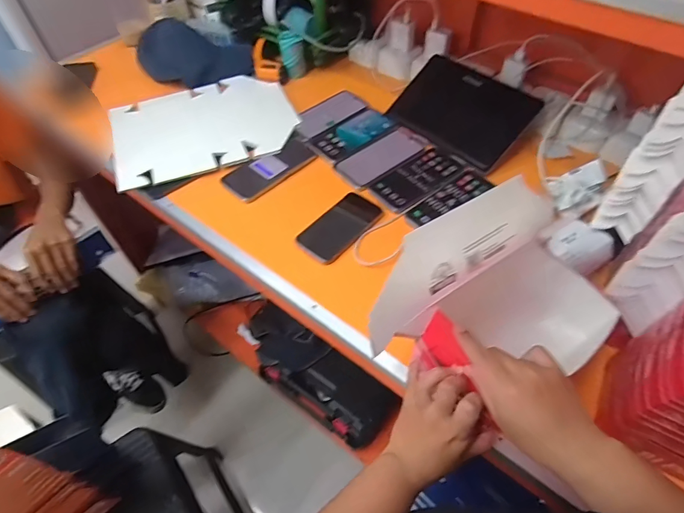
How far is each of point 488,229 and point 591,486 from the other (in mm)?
261

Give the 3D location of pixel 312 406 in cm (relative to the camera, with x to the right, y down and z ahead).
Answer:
(-7.8, 39.6, 106.9)

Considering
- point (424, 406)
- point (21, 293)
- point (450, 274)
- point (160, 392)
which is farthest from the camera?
point (160, 392)

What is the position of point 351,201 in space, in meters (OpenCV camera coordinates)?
(0.017, -0.094, 0.720)

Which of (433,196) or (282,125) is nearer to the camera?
(433,196)

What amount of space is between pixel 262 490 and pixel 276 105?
104.7cm

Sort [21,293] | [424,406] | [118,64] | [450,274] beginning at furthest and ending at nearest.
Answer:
[118,64] → [21,293] → [450,274] → [424,406]

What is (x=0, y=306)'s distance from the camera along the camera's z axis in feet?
2.283

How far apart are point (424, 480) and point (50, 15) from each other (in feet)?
4.331

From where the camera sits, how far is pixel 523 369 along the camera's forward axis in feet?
1.107

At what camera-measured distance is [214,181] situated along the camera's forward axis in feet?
2.405

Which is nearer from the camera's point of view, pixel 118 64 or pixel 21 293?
pixel 21 293

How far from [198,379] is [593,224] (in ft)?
4.590

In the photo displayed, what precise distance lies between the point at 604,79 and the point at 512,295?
0.486m

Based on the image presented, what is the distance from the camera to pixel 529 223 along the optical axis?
0.492 meters

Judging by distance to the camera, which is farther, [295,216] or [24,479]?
[295,216]

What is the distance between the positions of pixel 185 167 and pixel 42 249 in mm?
285

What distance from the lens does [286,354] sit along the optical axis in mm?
1059

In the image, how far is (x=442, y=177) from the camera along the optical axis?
28.54 inches

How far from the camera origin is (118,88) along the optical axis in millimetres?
970

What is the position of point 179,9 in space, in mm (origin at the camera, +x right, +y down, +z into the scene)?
(-401, -607, 1059)

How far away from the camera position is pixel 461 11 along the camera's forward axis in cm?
85.5

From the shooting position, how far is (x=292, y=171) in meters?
0.744
